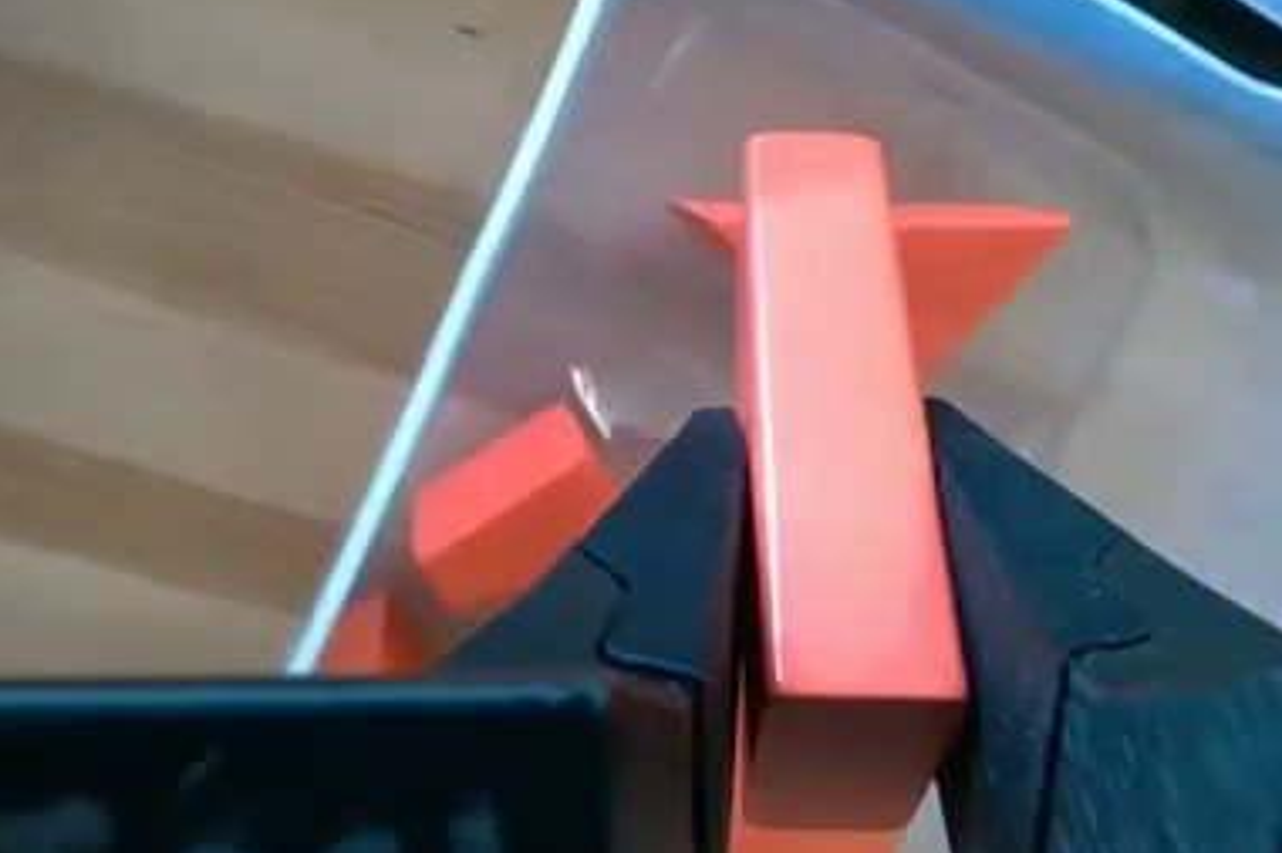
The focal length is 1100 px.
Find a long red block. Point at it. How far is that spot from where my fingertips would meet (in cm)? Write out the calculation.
Where the fingertips would meet: at (820, 456), depth ≈ 10.9 cm
Long red block: at (524, 497), depth ≈ 15.4 cm
Ahead = object depth − fingertip depth = 15.4 − 10.9 = 4.5 cm
Right of the fingertips ≈ -3.7 cm
Down from the fingertips ≈ 1.3 cm
Straight-line distance = √(ahead² + right² + down²) = √(4.5² + (-3.7)² + 1.3²) = 6.0 cm
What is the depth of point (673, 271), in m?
0.188
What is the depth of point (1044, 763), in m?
0.062
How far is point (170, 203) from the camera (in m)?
0.167
